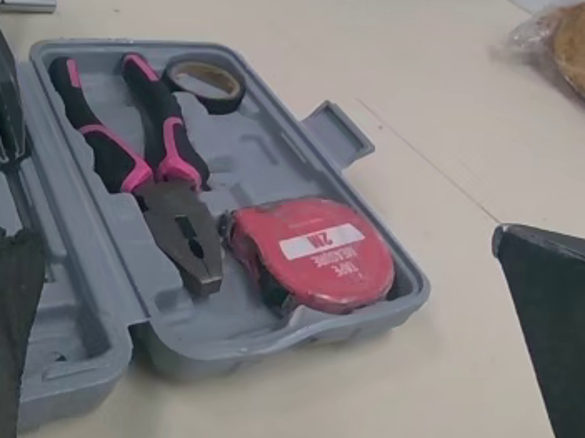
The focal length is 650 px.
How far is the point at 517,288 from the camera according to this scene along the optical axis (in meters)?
0.10

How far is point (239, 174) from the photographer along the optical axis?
317mm

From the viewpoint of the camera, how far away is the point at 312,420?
0.24 meters

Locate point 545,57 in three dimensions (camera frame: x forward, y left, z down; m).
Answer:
(0.596, -0.220, -0.142)

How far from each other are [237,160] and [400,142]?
13.4 centimetres

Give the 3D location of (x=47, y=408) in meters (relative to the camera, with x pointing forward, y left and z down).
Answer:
(0.200, 0.075, 0.058)

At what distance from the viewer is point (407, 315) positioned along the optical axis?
0.28 metres

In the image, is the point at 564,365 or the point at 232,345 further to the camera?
the point at 232,345

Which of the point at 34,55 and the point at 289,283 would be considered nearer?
the point at 289,283

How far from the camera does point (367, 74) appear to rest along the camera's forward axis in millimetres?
481

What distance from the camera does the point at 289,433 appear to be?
235 mm

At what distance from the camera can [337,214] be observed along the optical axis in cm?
29.6

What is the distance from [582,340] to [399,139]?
34.3 centimetres

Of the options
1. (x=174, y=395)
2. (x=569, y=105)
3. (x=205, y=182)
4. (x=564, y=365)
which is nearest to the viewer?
(x=564, y=365)

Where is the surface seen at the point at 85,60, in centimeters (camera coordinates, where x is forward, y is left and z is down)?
(33.7, 10.8, -8.3)

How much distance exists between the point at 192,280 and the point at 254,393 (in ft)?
0.16

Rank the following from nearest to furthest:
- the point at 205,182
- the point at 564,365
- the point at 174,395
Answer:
the point at 564,365
the point at 174,395
the point at 205,182

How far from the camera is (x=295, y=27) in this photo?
503mm

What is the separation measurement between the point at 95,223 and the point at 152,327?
0.05m

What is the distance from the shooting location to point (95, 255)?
237 mm

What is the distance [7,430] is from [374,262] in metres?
0.21

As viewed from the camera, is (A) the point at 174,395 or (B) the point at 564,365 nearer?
(B) the point at 564,365

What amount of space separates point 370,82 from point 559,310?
1.306 ft
